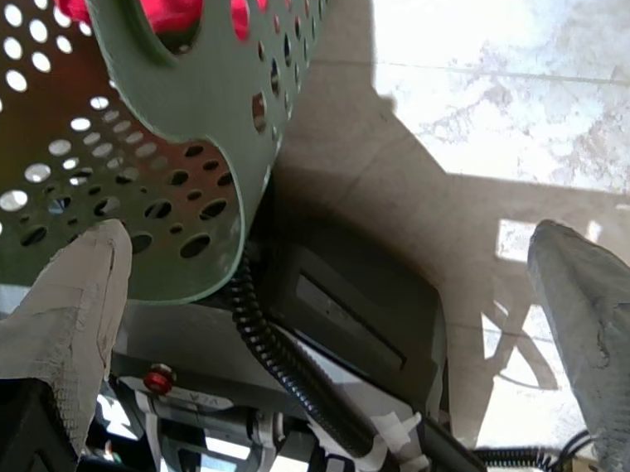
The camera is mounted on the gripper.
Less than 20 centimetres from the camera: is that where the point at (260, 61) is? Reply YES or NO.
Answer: NO
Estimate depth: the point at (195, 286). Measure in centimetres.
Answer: 27.3 centimetres
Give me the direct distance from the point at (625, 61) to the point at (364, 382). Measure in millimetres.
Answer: 320 millimetres
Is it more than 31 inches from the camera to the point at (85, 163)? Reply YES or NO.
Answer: NO
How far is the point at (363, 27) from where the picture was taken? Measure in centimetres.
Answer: 46.2 centimetres
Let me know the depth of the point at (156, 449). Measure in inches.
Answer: 25.1 inches
